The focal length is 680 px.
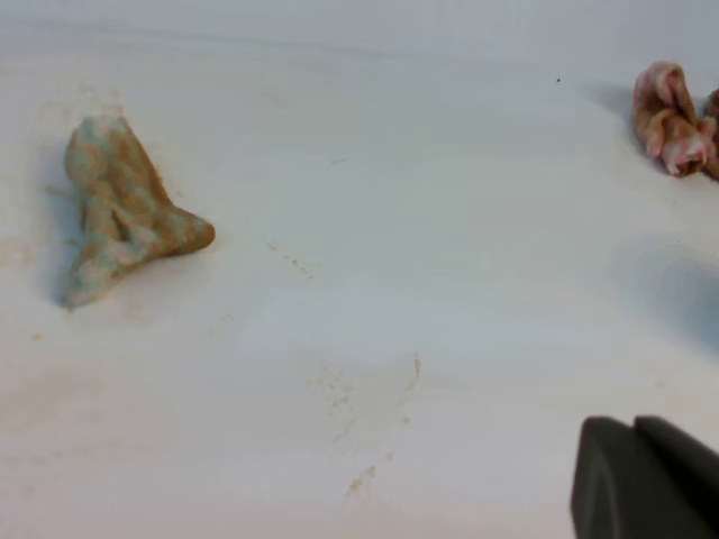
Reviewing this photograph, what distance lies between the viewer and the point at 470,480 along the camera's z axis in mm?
275

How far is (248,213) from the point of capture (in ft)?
1.232

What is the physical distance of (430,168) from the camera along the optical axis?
1.426 feet

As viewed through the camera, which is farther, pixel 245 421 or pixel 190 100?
pixel 190 100

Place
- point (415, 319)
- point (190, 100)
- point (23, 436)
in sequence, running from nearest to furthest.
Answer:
1. point (23, 436)
2. point (415, 319)
3. point (190, 100)

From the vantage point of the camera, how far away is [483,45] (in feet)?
1.824

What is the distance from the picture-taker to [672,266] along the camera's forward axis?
0.398 metres

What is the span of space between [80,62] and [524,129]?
1.020ft

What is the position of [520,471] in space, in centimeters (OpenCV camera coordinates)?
(7.1, 7.4, 28.2)

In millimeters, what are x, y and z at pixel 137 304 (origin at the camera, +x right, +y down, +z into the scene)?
(-96, 7, 316)

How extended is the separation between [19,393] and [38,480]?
0.041 m

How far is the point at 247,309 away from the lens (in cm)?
32.3

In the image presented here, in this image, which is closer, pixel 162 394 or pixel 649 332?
pixel 162 394

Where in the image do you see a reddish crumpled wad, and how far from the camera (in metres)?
(674, 118), 0.479 metres

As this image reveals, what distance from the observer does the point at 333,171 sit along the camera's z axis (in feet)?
1.371

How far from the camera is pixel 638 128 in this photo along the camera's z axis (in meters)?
0.500

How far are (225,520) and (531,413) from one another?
0.140 m

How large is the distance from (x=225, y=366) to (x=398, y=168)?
191 mm
